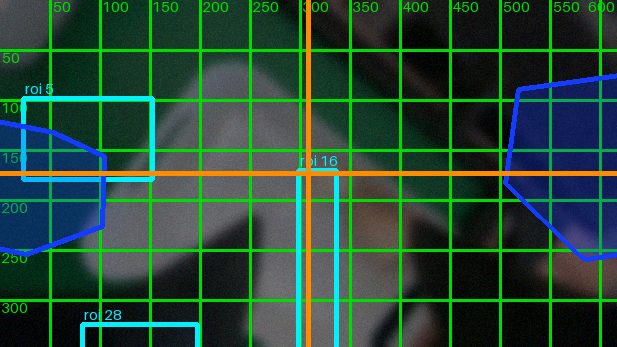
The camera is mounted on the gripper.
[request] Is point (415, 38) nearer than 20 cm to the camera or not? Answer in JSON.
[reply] {"answer": false}
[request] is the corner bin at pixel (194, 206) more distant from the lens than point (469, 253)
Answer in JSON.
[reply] {"answer": true}
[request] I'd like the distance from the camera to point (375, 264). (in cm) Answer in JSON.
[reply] {"answer_cm": 25.2}
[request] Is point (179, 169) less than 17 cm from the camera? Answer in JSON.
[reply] {"answer": false}
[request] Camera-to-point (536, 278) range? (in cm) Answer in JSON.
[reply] {"answer_cm": 6.6}
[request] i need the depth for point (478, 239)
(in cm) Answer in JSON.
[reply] {"answer_cm": 25.6}
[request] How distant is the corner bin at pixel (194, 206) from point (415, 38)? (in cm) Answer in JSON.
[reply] {"answer_cm": 49.1}
